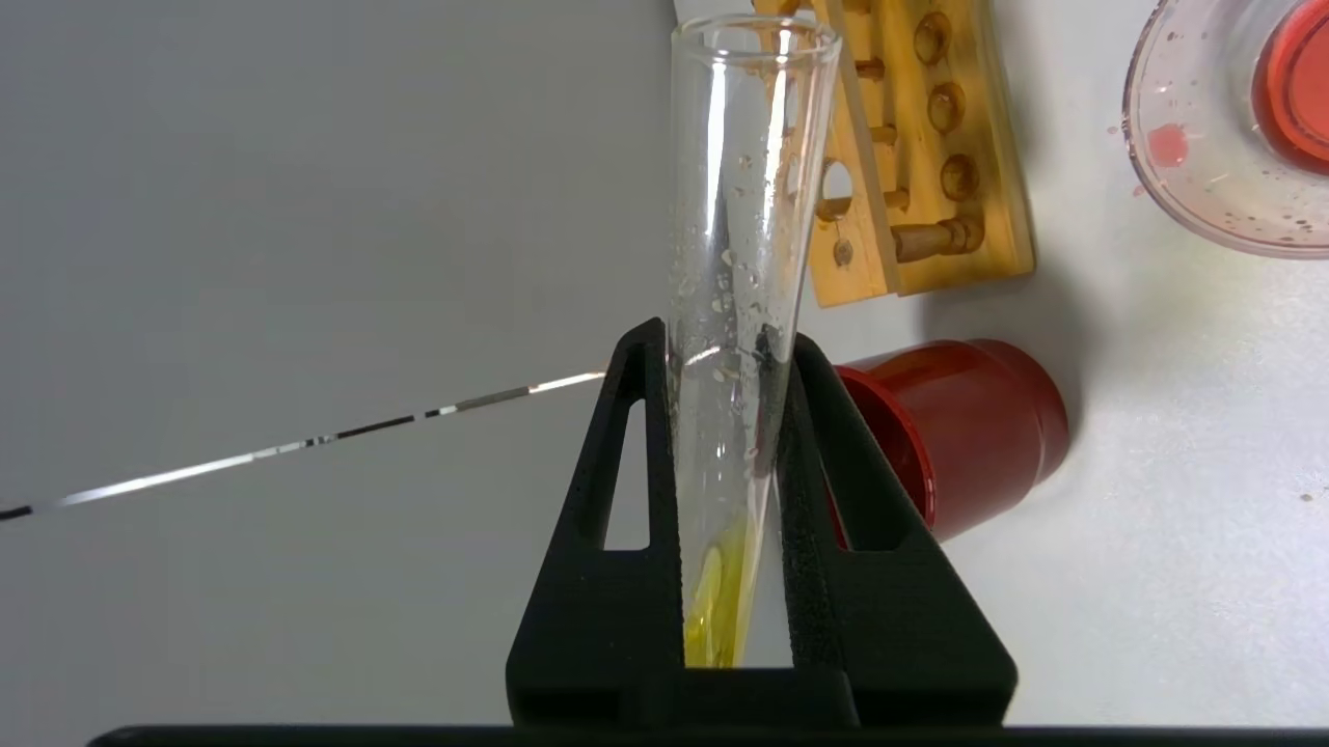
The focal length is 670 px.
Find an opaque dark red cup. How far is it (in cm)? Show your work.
Location: (957, 400)
Edges: (926, 343), (1017, 503)
Size in the image = sqrt((1017 - 926)**2 + (503 - 343)**2) = 184 px
Physical size ~ 7.1 cm
Depth = focal length * physical size / size in the image = 670 * 7.1 / 184 = 25.9 cm
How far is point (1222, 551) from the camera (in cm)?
24.0
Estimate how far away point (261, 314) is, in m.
0.348
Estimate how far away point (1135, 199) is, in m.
0.237
